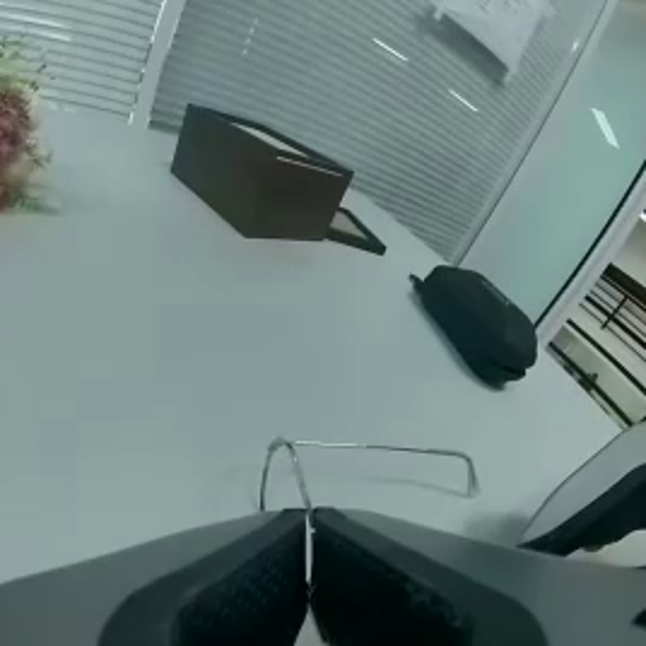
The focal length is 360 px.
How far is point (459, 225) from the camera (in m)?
1.163
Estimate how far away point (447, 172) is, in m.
1.008
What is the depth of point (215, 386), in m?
0.189
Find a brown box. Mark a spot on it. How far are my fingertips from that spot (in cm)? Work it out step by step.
Where the fingertips would meet: at (330, 501), depth ≈ 11.0 cm
Brown box: at (256, 177), depth ≈ 34.4 cm
Ahead = object depth - fingertip depth = 34.4 - 11.0 = 23.4 cm
Right of the fingertips ≈ -5.7 cm
Down from the fingertips ≈ -21.1 cm
Distance = √(ahead² + right² + down²) = √(23.4² + (-5.7)² + (-21.1)²) = 32.0 cm
